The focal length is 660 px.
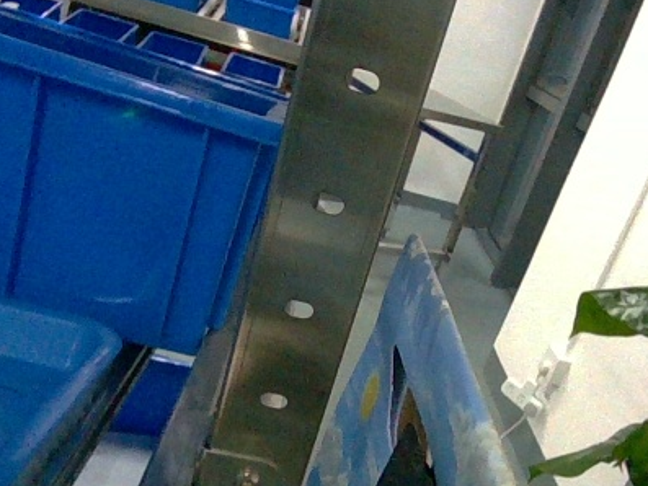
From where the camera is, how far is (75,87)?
0.400 m

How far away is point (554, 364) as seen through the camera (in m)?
1.612

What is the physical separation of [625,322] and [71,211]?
2.301 ft

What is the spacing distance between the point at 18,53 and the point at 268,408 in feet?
0.823

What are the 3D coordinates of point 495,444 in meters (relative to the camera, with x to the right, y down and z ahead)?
(0.020, 0.024, 0.075)

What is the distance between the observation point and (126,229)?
426 millimetres

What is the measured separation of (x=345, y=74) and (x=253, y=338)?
0.384 ft

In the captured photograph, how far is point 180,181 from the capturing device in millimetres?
419

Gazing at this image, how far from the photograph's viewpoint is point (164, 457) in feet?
1.037

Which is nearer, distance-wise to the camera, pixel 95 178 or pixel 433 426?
pixel 433 426

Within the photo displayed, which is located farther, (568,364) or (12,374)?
(568,364)

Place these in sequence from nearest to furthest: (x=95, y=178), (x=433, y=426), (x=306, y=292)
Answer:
(x=433, y=426) < (x=306, y=292) < (x=95, y=178)

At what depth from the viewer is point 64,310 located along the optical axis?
17.16 inches

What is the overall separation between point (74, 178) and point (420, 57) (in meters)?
0.259

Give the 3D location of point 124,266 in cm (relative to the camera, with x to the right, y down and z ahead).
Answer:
(-12.8, 1.6, 43.2)

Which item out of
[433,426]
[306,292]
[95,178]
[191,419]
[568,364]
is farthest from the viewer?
[568,364]

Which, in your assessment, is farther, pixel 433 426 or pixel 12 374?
pixel 12 374

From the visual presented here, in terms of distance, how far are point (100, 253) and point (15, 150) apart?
0.254 ft

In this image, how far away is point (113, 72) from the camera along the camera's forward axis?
0.395m

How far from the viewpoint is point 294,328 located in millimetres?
282

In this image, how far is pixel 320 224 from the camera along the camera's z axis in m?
0.264

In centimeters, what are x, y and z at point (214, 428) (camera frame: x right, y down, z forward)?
(-5.1, 8.7, 30.3)

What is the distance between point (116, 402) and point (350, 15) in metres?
0.309
